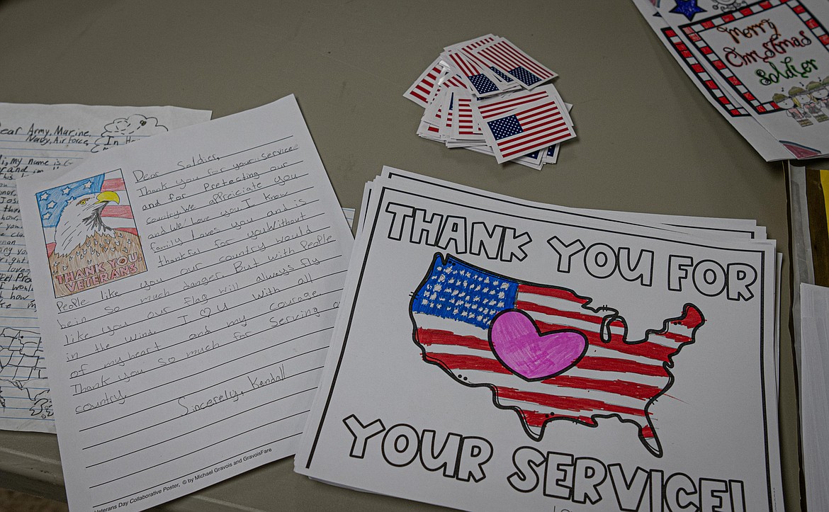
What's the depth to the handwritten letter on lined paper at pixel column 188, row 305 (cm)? 49.5 cm
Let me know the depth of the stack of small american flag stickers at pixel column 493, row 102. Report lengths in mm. 574 mm
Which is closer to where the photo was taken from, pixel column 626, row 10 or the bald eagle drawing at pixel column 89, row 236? the bald eagle drawing at pixel column 89, row 236
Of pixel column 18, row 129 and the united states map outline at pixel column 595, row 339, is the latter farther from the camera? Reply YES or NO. NO
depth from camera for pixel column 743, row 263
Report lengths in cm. 49.6 cm
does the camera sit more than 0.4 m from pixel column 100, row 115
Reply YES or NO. YES
